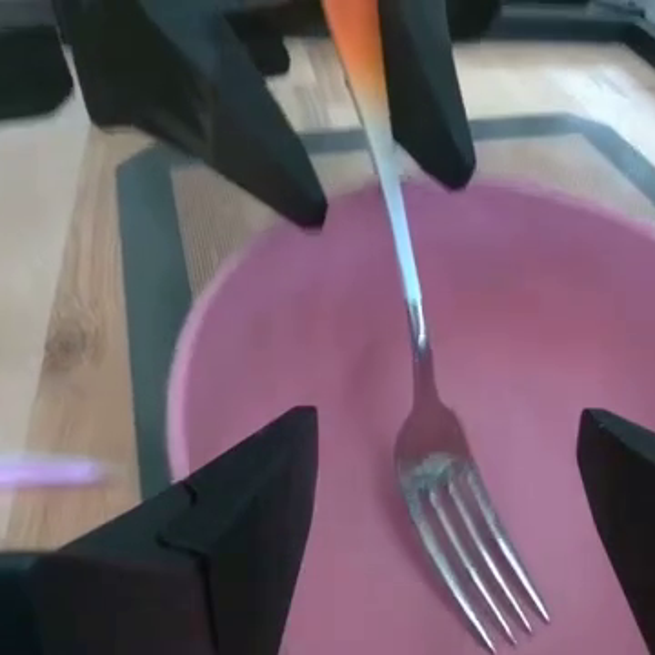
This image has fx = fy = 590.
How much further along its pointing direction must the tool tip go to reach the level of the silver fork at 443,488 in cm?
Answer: 6.0
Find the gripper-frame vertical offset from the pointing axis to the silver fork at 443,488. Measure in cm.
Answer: down 5.5
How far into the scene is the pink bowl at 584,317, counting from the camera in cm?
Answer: 18.7
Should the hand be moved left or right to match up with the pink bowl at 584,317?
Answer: right
